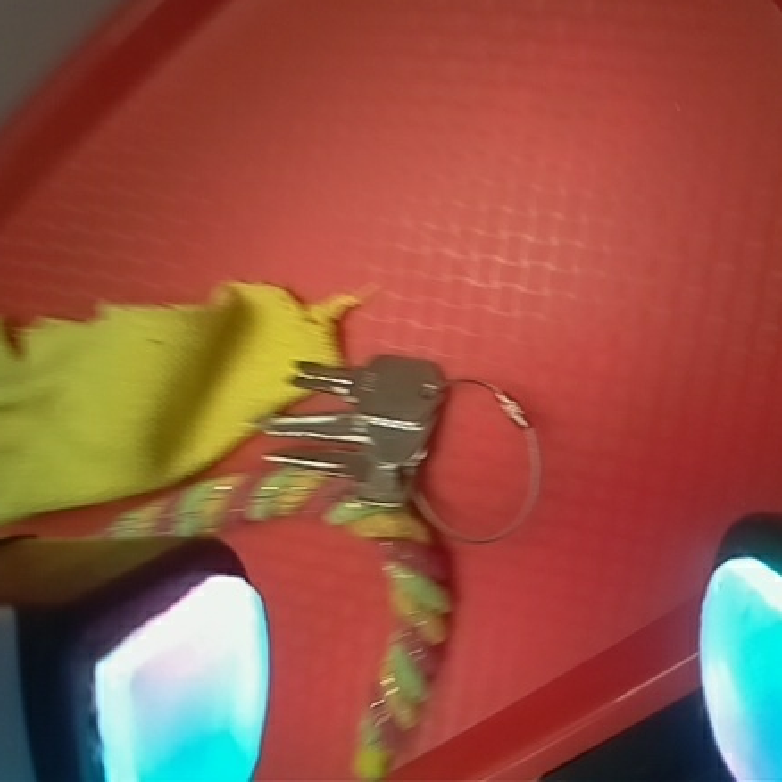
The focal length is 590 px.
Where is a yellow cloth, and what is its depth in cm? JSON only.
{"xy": [106, 407], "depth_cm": 18.3}
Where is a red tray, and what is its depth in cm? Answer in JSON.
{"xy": [645, 175], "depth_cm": 18.5}
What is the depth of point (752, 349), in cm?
18.0
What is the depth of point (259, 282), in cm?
20.6
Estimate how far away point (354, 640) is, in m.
0.20
